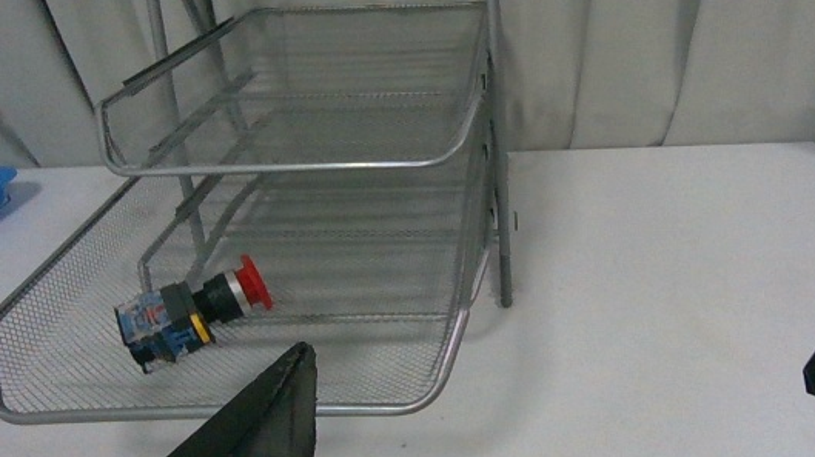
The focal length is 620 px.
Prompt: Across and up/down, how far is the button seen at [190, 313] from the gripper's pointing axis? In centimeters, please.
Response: left by 18.0; down by 15.4

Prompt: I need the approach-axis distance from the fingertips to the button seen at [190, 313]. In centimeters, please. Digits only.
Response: 19.1

